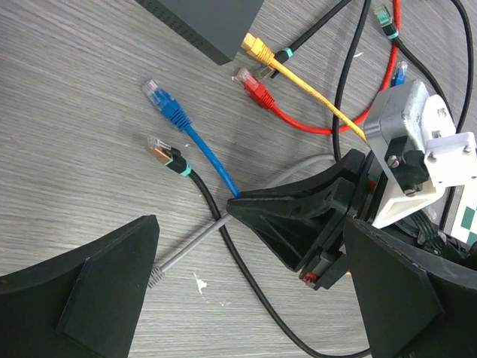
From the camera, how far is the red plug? 29.3 cm
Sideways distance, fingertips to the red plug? 0.7 cm to the right
